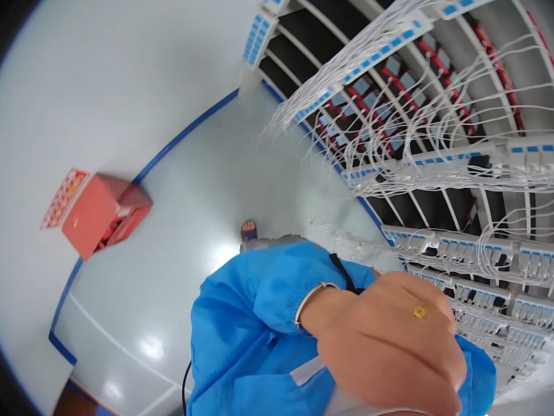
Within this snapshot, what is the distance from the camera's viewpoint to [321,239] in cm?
143.5

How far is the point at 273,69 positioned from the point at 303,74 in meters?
0.210

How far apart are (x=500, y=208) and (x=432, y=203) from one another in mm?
323

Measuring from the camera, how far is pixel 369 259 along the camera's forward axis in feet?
4.923

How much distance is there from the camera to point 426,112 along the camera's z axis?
0.490 meters

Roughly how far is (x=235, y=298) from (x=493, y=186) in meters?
0.548

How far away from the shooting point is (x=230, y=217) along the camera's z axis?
50.25 inches

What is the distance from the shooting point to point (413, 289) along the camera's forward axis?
10.4 cm

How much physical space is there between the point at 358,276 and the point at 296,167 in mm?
885

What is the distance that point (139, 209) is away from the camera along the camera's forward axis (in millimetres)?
949

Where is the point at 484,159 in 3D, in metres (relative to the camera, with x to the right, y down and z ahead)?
(0.520, -0.125, 0.346)

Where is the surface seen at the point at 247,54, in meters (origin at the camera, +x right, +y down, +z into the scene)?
(-0.145, -0.656, 0.752)

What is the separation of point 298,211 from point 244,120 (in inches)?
25.83

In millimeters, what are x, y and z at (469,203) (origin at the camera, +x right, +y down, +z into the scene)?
(793, -17, 632)

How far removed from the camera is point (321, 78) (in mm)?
496

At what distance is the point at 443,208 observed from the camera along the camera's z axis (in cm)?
74.3

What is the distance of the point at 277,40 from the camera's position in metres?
0.673
